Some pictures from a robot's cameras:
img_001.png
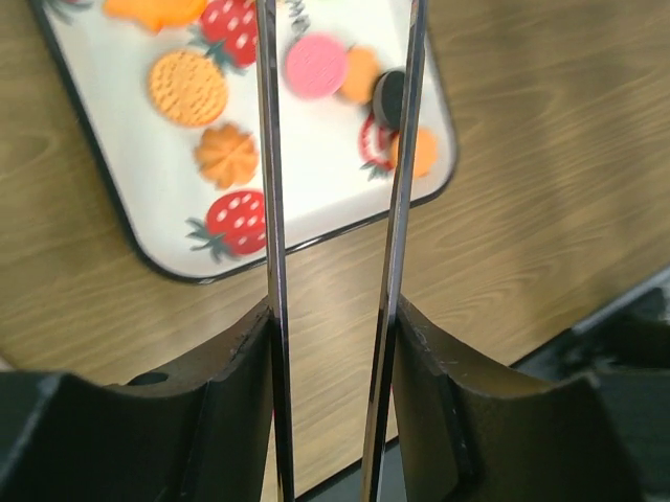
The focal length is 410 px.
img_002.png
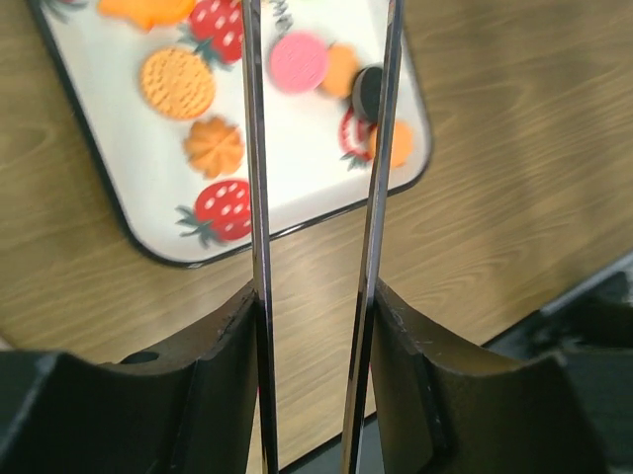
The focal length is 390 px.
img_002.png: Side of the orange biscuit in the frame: left.
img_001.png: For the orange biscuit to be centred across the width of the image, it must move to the right.
